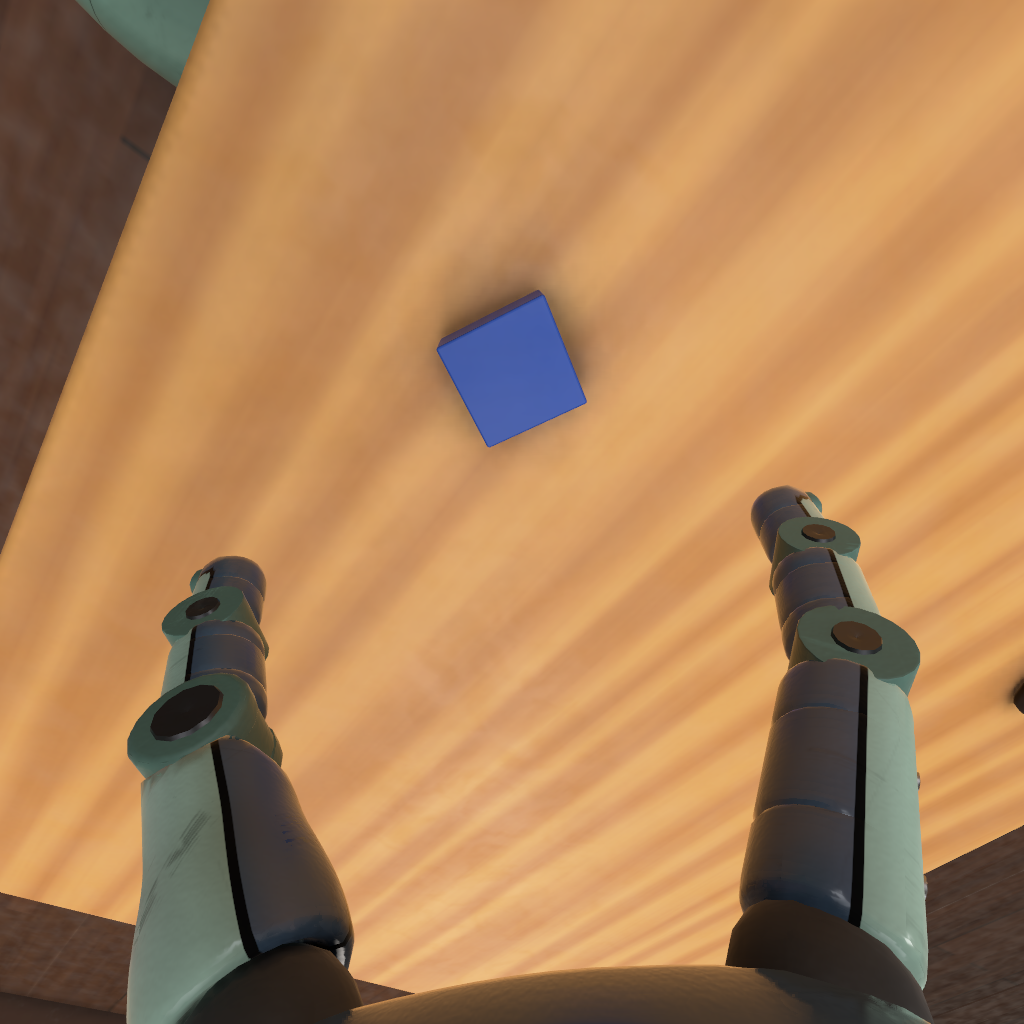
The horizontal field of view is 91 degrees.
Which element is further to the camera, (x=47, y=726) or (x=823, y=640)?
(x=47, y=726)

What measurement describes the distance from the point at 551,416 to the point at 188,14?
0.451m

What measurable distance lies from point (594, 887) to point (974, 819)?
305 mm

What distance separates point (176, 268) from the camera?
0.186 meters

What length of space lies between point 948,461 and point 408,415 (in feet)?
0.838

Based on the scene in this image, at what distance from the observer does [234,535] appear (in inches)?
9.53

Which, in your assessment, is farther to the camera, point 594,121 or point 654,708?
point 654,708

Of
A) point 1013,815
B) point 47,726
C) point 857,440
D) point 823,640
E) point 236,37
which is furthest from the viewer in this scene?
point 1013,815

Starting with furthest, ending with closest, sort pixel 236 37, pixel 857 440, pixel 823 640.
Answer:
pixel 857 440 → pixel 236 37 → pixel 823 640

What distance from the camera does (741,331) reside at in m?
0.207

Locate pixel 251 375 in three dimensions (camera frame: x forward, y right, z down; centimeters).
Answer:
(20.6, -10.7, -5.6)

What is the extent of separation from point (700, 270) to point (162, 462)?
0.241m

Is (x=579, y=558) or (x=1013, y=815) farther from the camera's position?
(x=1013, y=815)

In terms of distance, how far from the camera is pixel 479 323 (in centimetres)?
18.9

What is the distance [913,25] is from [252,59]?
0.698 feet

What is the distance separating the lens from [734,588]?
0.892ft

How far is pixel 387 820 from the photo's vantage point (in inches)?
14.20

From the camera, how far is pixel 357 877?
396 millimetres

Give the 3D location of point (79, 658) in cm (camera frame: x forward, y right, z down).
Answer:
(27.5, -23.7, 8.0)

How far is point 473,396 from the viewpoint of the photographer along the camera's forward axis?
0.639ft

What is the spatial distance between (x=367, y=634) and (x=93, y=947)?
6.388 feet

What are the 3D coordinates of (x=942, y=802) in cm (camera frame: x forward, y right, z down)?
(38.2, 32.7, 22.1)

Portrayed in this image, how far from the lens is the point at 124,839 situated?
1.173 ft
